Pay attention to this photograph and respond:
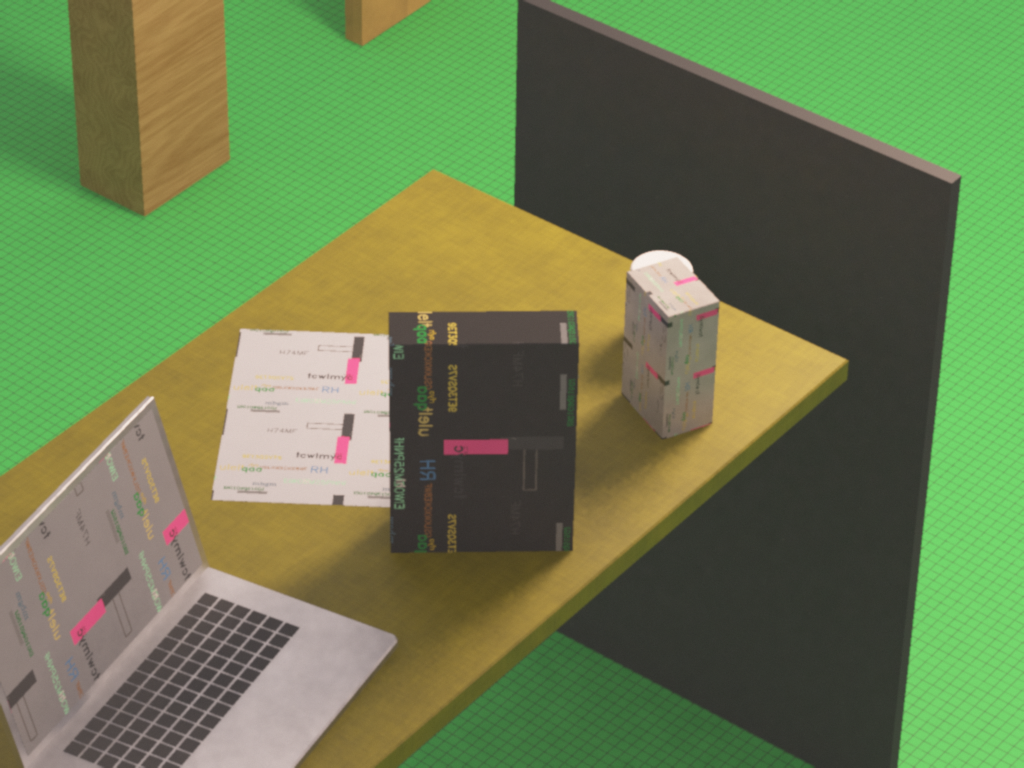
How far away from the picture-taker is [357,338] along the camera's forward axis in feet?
13.564

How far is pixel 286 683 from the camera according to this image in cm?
367.3

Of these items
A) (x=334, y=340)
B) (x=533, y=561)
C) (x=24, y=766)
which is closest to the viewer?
(x=24, y=766)

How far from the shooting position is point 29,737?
357.4cm

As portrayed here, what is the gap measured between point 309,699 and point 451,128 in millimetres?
2364

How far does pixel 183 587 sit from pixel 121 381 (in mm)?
1638

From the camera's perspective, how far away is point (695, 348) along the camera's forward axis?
3.945 metres

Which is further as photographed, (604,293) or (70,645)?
(604,293)

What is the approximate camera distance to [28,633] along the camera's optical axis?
356.1cm

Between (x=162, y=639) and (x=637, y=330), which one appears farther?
(x=637, y=330)

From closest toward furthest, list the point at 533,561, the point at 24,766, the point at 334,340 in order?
the point at 24,766
the point at 533,561
the point at 334,340

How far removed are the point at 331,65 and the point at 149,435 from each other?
2.408m

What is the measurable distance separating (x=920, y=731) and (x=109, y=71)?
1.639 m

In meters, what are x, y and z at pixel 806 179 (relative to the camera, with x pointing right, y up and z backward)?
(0.338, 0.234, -4.267)

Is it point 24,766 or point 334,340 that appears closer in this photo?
point 24,766

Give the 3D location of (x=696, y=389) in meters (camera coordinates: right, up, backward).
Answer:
(0.197, -0.006, -3.981)

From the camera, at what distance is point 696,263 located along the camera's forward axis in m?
4.451

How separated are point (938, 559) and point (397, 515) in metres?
1.464

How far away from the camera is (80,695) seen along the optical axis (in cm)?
363.8

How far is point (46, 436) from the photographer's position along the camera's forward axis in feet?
17.325

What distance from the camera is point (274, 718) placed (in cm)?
363.3

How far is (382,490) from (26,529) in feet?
1.645

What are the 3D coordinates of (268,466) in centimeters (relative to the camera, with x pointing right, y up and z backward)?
(-25.9, -8.8, -395.6)
